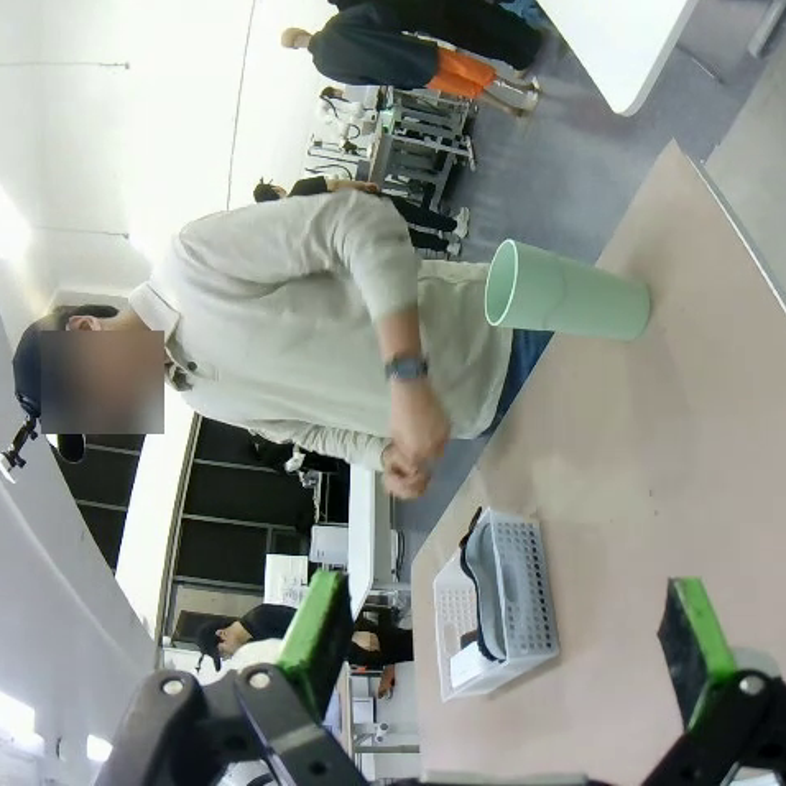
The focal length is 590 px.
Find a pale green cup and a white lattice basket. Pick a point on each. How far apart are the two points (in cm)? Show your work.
Pale green cup: pixel (569, 293), depth ≈ 56.0 cm
White lattice basket: pixel (523, 597), depth ≈ 70.8 cm
Offset in the image plane ≈ 34.7 cm
Depth offset = 70.8 − 56.0 = 14.8 cm
Distance = √(offset in the image plane² + depth offset²) = √(34.7² + 14.8²) = 37.7 cm
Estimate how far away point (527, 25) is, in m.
3.56
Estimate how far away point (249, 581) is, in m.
6.20
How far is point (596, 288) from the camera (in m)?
0.57
